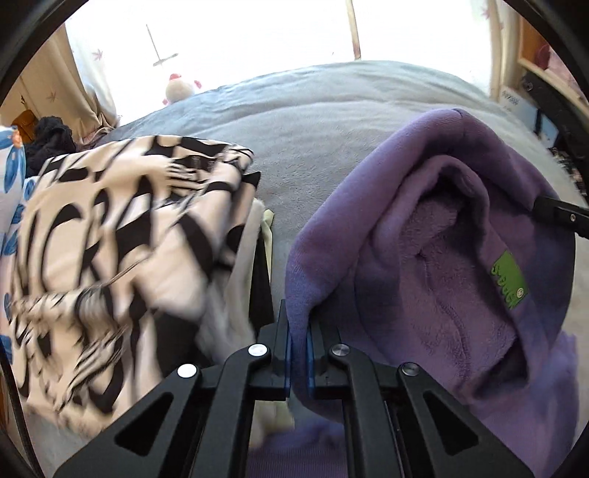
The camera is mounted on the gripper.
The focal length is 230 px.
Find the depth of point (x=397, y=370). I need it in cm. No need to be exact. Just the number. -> 6
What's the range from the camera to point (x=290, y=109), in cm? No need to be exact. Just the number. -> 40
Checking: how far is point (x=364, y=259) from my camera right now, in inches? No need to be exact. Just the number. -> 4
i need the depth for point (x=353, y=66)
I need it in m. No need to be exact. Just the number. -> 0.56
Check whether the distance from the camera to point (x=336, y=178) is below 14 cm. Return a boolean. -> false
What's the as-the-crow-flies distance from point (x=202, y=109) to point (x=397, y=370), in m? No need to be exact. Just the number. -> 0.71
